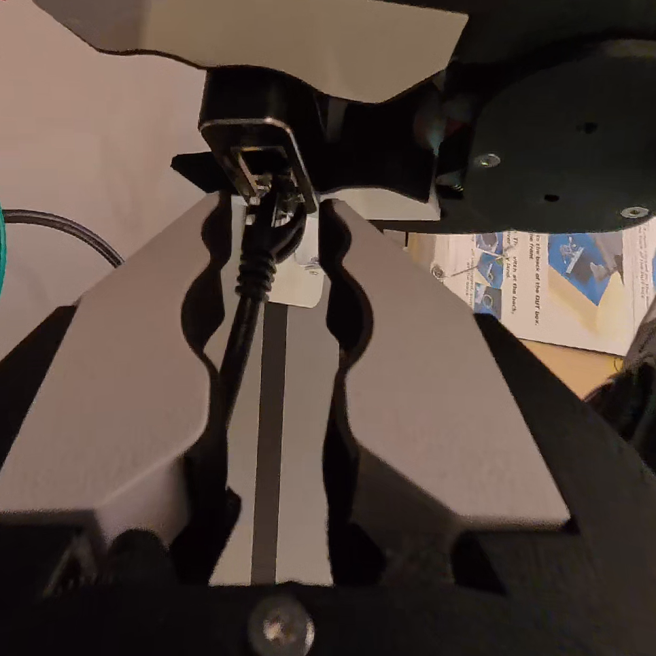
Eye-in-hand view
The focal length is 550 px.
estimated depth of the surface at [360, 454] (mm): 74
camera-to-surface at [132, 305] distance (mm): 92
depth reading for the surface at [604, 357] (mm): 519
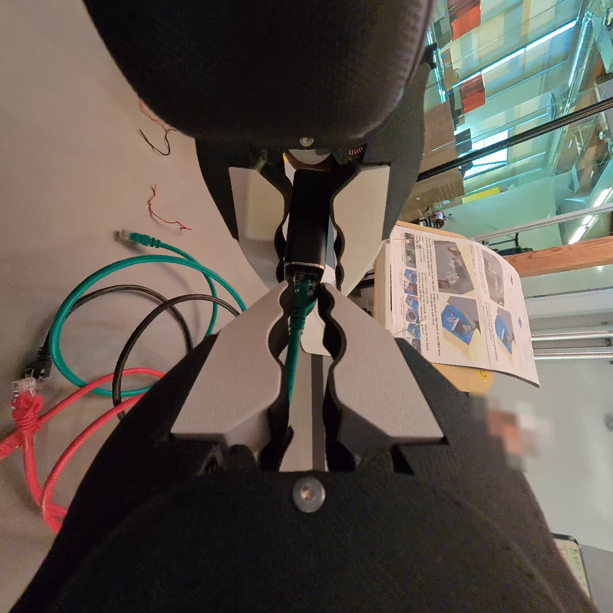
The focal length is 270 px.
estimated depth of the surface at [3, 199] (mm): 229
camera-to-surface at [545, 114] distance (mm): 4893
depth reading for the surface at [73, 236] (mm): 264
